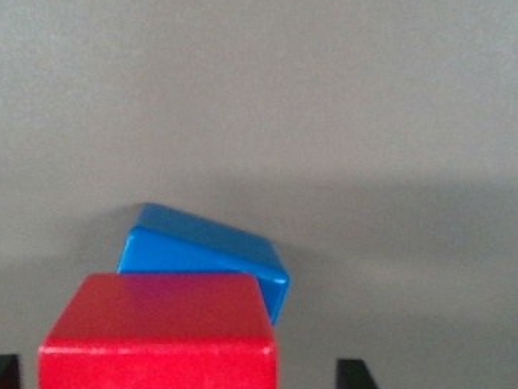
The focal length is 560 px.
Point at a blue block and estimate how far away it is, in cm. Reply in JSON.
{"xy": [205, 247], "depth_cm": 17.0}
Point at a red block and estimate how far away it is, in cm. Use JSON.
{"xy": [161, 372], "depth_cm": 12.0}
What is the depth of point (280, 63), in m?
0.205
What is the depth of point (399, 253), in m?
0.215
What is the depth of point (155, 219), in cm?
18.2
